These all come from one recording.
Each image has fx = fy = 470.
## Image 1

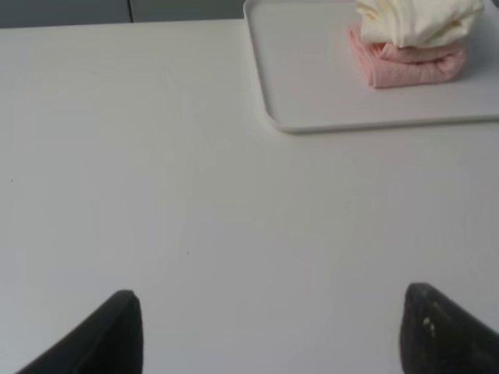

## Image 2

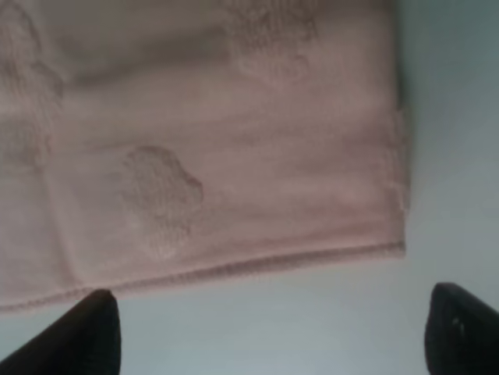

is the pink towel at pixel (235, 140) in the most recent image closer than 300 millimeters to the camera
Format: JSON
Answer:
{"value": true}
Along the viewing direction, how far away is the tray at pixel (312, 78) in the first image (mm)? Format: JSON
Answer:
{"value_mm": 610}
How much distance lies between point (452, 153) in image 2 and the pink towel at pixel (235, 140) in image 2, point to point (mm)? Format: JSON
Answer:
{"value_mm": 73}
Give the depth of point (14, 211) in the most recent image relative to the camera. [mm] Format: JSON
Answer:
{"value_mm": 180}
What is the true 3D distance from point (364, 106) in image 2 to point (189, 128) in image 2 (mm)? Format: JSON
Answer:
{"value_mm": 60}
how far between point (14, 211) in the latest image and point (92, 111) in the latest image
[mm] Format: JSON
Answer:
{"value_mm": 50}
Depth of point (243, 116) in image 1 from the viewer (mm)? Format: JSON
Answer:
{"value_mm": 561}
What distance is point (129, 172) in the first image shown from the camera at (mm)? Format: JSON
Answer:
{"value_mm": 497}
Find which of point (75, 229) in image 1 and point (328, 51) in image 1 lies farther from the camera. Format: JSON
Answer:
{"value": "point (328, 51) in image 1"}
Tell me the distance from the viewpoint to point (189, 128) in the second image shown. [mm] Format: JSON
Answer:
{"value_mm": 166}
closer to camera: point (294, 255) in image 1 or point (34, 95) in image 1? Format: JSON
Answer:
{"value": "point (294, 255) in image 1"}
